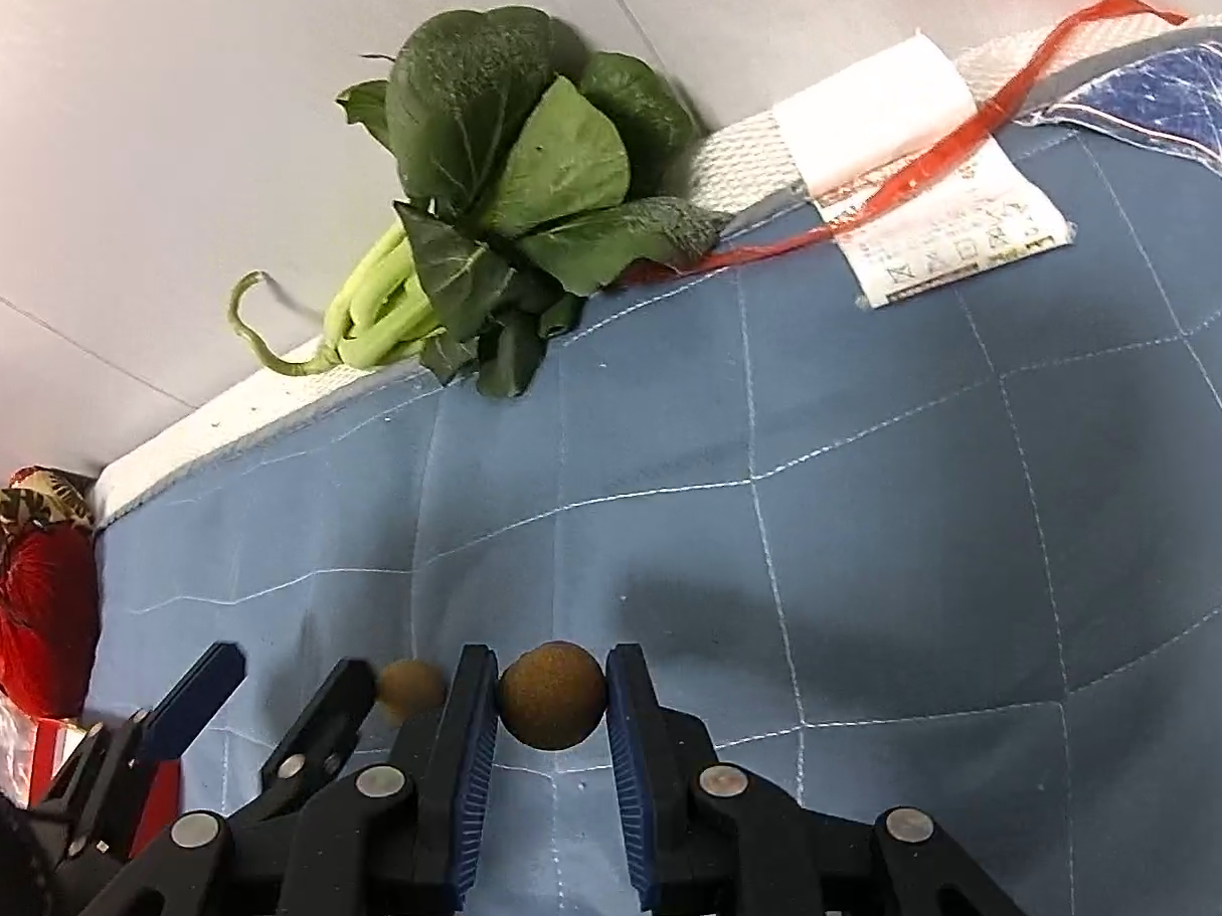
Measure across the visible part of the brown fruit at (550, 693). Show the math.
Physical size ~ 2.0 cm
Edge pixels: (529, 651), (575, 744)
Size in the image = sqrt((575 - 529)**2 + (744 - 651)**2) = 104 px
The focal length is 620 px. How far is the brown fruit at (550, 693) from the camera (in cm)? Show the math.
Distance = focal length * physical size / size in the image = 620 * 2.0 / 104 = 11.9 cm
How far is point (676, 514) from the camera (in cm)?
16.8
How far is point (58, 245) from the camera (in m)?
0.249
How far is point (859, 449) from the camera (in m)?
0.142
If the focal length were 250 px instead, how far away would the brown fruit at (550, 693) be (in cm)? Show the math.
Distance = focal length * physical size / size in the image = 250 * 2.0 / 104 = 4.8 cm
